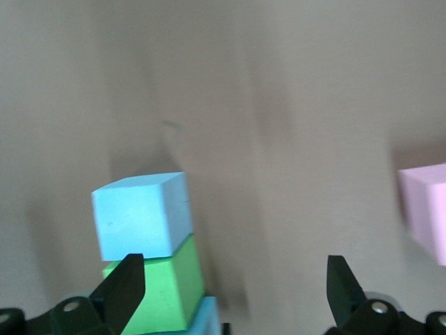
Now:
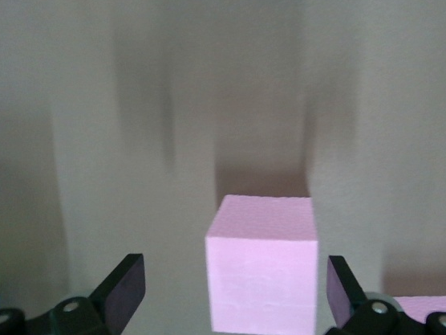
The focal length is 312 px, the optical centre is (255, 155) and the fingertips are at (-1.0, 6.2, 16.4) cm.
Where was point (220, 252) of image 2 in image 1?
[443, 195]
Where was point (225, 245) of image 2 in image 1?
[445, 188]
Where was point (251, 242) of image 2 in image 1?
out of view
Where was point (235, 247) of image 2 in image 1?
out of view
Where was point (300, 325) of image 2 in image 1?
out of view
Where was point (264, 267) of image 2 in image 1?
out of view
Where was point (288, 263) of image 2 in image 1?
out of view
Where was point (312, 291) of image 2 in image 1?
out of view
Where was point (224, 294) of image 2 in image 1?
out of view
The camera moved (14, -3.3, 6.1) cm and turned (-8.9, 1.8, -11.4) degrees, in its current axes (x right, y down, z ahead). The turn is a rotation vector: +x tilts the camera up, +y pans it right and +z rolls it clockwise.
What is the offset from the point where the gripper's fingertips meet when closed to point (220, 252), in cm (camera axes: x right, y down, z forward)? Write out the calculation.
In image 1: (443, 195)
Lens distortion: small
Without the rotation = (443, 195) rotated by (8.9, -1.8, 11.4) degrees = (421, 180)
Parallax in x = 421 - 220 = 201 px
Pixels from centre = 421 - 255 = 166 px
Depth = (focal length × move right - pixels from centre × move ahead) / parallax = (312 × 14 - 166 × 6.1) / 201 = (4368 - 1012.6) / 201 = 3355.4 / 201 = 16.7 cm
Right of the camera = (x - centre x) × depth / focal length = (220 - 255) × 16.7 / 312 = -1.9 cm
Down from the camera = (y - centre y) × depth / focal length = (252 - 155) × 16.7 / 312 = 5.2 cm
Offset = (right, down, depth) - fingertips = (-1.9, 5.2, 16.7) - (-1.0, 6.2, 16.4) = (-0.9, -1.0, 0.3) cm
If I closed now, would that point be between the fingertips? yes
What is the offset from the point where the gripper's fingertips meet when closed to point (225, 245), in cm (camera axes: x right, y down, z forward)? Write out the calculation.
In image 1: (445, 188)
Lens distortion: small
Without the rotation = (445, 188) rotated by (8.9, -1.8, 11.4) degrees = (424, 174)
Parallax in x = 424 - 225 = 199 px
Pixels from centre = 424 - 255 = 169 px
Depth = (focal length × move right - pixels from centre × move ahead) / parallax = (312 × 14 - 169 × 6.1) / 199 = (4368 - 1030.9) / 199 = 3337.1 / 199 = 16.8 cm
Right of the camera = (x - centre x) × depth / focal length = (225 - 255) × 16.8 / 312 = -1.6 cm
Down from the camera = (y - centre y) × depth / focal length = (245 - 155) × 16.8 / 312 = 4.8 cm
Offset = (right, down, depth) - fingertips = (-1.6, 4.8, 16.8) - (-1.0, 6.2, 16.4) = (-0.6, -1.4, 0.4) cm
If I closed now, would that point be between the fingertips? maybe
